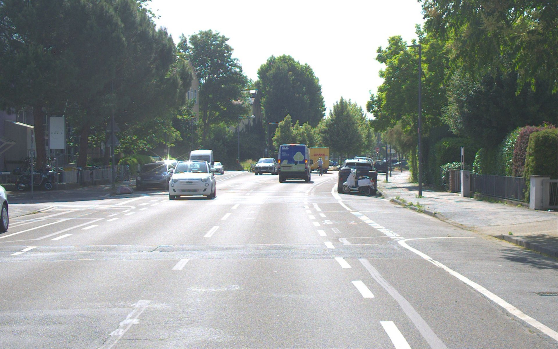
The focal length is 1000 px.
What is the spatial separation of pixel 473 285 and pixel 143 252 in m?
6.07

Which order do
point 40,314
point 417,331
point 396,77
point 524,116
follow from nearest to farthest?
1. point 417,331
2. point 40,314
3. point 524,116
4. point 396,77

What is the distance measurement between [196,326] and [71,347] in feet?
4.24

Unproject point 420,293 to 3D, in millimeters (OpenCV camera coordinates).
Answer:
(1608, 1360, 11132)

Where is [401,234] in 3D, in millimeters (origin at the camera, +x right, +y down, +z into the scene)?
(2535, 1292, 20252)

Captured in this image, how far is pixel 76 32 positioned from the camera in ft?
162

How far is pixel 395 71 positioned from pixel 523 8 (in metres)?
34.1

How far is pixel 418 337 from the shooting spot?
8340mm

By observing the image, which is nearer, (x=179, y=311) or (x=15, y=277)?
(x=179, y=311)

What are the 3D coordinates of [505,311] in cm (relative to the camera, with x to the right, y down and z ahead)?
(229, 139, 997)

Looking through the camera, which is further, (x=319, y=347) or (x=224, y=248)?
(x=224, y=248)

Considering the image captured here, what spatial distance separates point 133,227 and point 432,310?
13.0m

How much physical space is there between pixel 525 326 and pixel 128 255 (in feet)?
25.9

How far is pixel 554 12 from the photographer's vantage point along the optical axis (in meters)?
18.0

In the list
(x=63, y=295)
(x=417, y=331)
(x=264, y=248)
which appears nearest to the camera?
(x=417, y=331)

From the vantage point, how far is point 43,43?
48214 mm

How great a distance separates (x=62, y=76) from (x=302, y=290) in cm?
3705

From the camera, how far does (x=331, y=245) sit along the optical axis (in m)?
17.4

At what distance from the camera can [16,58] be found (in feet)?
152

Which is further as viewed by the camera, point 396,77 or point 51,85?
point 396,77

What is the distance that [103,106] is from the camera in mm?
49846

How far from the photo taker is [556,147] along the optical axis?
28127 mm

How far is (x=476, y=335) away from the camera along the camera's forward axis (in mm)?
8471
